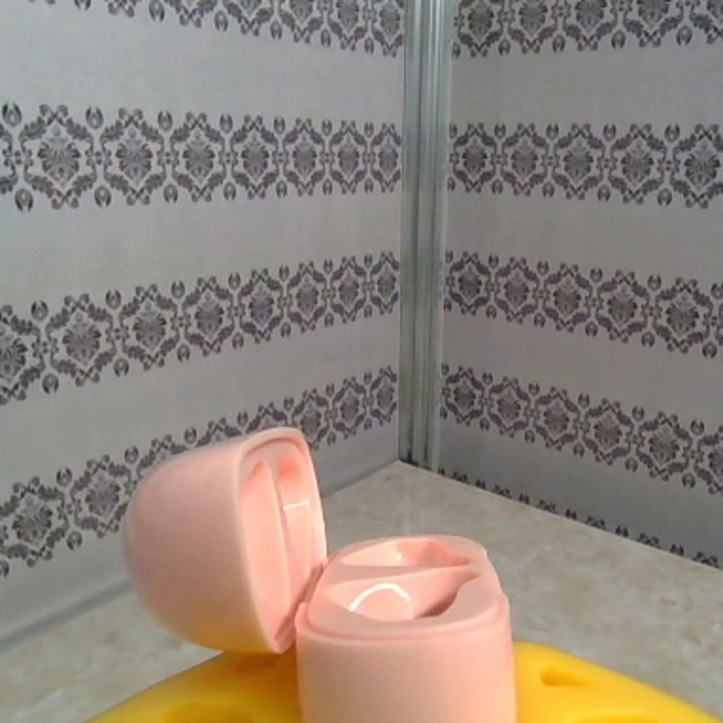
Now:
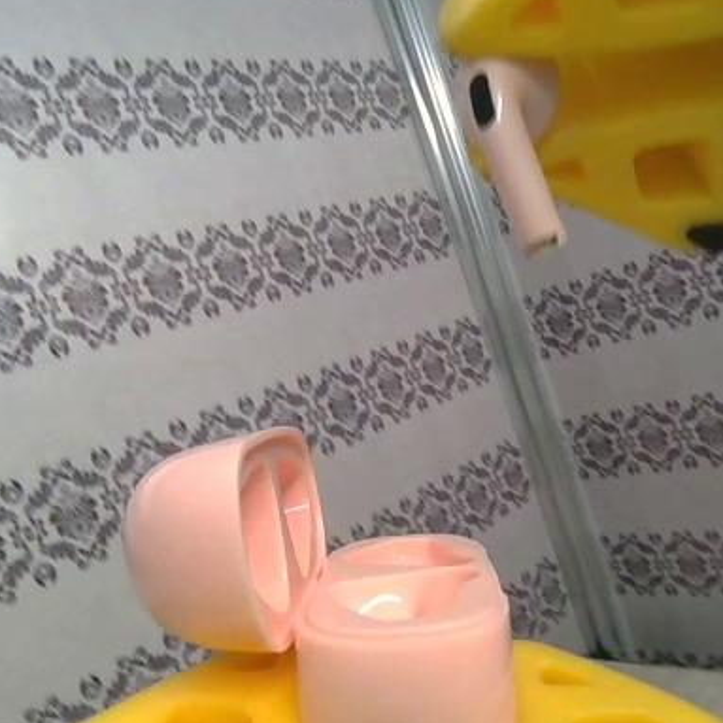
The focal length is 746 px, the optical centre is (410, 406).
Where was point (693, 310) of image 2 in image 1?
[590, 187]
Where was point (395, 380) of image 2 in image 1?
[310, 155]
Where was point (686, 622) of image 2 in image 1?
[487, 454]
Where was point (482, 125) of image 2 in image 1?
moved
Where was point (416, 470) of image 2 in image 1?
[302, 246]
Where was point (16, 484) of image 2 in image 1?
out of view
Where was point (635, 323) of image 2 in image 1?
[538, 183]
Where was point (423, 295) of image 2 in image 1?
[360, 85]
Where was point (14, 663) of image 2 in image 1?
out of view
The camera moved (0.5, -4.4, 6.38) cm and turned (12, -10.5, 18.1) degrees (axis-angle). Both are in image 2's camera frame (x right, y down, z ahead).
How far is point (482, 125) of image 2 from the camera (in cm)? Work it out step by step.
In image 1: it moved, so can't triangulate
Estimated depth ~ 9.2 cm
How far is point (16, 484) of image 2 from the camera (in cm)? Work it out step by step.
In image 1: out of view, so can't triangulate
Estimated depth ~ 46.1 cm
